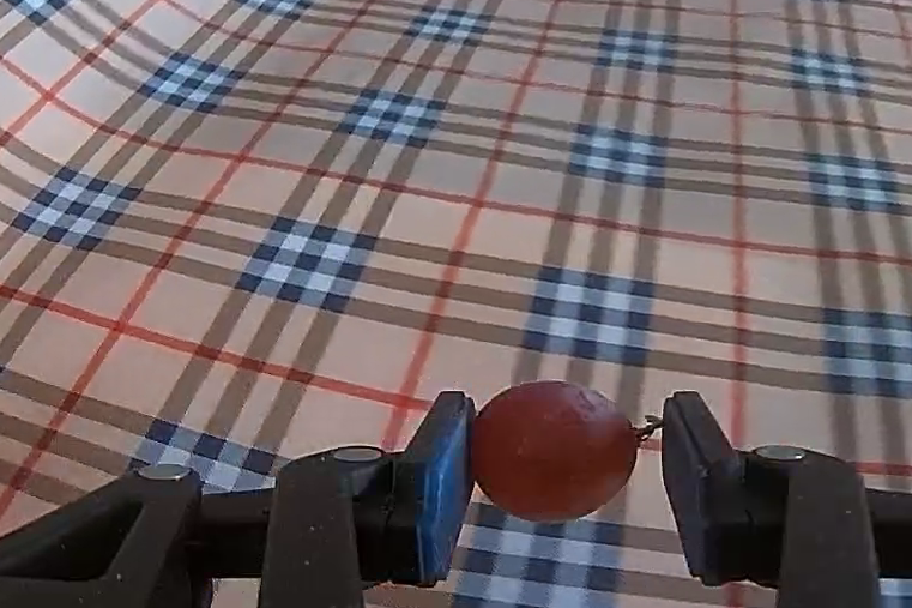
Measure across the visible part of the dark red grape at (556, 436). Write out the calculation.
Actual size ~ 2.4 cm
Opposite edges: (518, 517), (581, 386)
Apparent size = sqrt((581 - 518)**2 + (517 - 386)**2) = 145 px
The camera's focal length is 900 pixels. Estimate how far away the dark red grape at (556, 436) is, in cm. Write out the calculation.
Distance = focal length * actual size / apparent size = 900 * 2.4 / 145 = 14.9 cm
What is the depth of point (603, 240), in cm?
32.7
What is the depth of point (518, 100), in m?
0.40
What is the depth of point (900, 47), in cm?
47.3
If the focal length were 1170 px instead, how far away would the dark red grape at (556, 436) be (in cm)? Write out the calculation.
Distance = focal length * actual size / apparent size = 1170 * 2.4 / 145 = 19.4 cm
